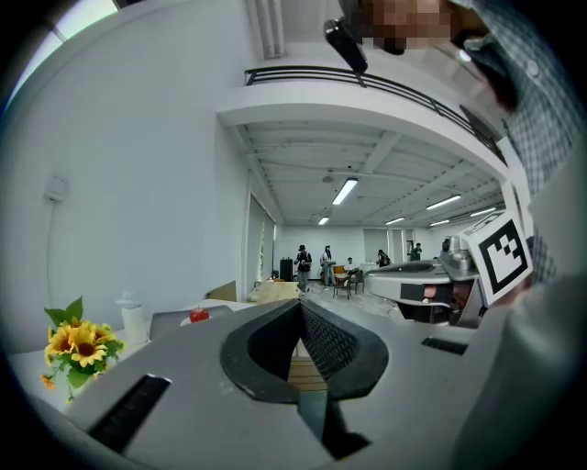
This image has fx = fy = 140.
The camera sees the surface at (x=206, y=244) at a depth of 3.6 feet.
In the real scene, the surface at (x=204, y=204) and the surface at (x=265, y=254) are separated by 9.9 feet, point to point.
Checking the surface at (x=265, y=254) against the surface at (x=400, y=299), the one with less depth is the surface at (x=400, y=299).
The distance between the lens and the surface at (x=353, y=163) is 7.1 feet.
The camera depth at the surface at (x=263, y=218) is 12.1 feet.
Between the surface at (x=204, y=204) and the surface at (x=281, y=241), the one closer to the camera is the surface at (x=204, y=204).
The vector from the surface at (x=263, y=218) to the surface at (x=353, y=163) has a length of 8.3 feet.
